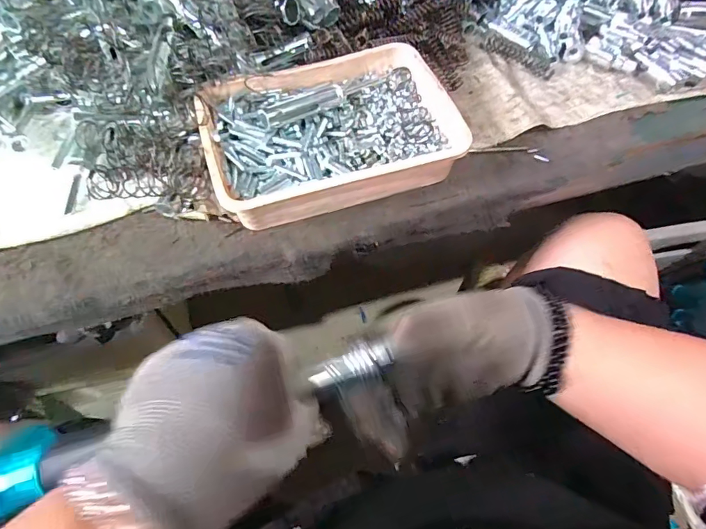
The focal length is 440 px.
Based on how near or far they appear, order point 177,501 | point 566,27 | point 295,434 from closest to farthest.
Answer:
point 177,501, point 295,434, point 566,27

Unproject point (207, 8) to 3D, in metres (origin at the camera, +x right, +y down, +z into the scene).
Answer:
(-0.125, -0.221, 0.380)

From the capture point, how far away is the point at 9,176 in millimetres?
371

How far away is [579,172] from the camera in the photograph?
0.391m

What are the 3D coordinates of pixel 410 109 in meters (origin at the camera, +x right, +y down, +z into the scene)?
(0.051, -0.137, 0.391)

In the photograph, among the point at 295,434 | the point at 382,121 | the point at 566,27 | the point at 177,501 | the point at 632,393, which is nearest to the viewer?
the point at 177,501

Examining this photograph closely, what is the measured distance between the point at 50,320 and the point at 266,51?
0.897ft

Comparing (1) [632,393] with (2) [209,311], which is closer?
(1) [632,393]

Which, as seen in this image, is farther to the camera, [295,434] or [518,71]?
[518,71]

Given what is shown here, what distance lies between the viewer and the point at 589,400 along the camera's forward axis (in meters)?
0.305

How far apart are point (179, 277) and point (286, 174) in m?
0.115

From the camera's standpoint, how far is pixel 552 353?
0.283 m

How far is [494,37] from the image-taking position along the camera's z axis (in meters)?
0.466

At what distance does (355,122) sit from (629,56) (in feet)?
0.964

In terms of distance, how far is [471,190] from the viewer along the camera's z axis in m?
0.382

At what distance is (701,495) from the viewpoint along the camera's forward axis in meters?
0.271

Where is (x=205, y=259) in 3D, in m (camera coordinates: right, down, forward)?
(-0.112, -0.004, 0.336)

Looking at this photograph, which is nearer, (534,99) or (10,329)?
(10,329)

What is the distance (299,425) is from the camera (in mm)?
236

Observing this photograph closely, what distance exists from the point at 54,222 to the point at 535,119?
1.356ft

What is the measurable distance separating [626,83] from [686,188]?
23.42 inches

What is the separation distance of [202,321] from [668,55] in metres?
0.867

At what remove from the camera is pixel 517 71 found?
0.454m
